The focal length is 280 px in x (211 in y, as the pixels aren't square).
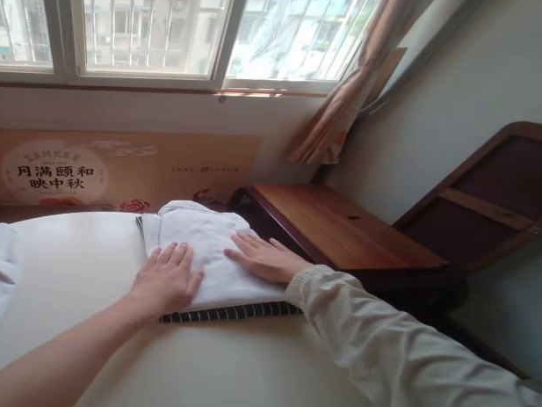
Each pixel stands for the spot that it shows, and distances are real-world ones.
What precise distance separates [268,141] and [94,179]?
95.1 cm

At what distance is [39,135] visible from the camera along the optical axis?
101.3 cm

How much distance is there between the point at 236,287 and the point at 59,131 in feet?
3.980

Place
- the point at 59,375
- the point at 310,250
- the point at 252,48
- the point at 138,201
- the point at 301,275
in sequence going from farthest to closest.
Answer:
1. the point at 138,201
2. the point at 252,48
3. the point at 310,250
4. the point at 301,275
5. the point at 59,375

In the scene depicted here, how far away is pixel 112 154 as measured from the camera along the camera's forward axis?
121.2cm

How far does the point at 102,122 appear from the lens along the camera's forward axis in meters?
1.124

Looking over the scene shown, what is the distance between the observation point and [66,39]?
87.1cm

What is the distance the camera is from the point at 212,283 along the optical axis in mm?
478

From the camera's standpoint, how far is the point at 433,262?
4.342 ft

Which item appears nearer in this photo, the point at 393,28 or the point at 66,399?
the point at 66,399

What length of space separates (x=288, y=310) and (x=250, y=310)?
0.064 m

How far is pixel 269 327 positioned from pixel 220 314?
0.079 meters

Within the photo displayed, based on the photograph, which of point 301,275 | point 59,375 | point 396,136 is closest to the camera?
point 59,375

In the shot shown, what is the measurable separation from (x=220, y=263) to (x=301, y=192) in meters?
1.079

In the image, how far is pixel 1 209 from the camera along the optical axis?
1.097 meters

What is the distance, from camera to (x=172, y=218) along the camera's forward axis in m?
0.606

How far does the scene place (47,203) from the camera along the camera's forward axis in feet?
4.050

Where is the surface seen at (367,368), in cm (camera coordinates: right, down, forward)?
(9.5, 24.1, 38.7)

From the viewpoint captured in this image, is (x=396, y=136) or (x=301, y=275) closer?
(x=301, y=275)

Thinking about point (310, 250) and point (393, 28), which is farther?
point (393, 28)

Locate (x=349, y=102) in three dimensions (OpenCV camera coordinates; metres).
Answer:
(0.309, -0.593, 1.551)

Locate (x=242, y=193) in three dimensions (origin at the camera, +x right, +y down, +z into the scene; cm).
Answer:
(-13.5, -7.0, 153.5)

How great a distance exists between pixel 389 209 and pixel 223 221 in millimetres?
1083
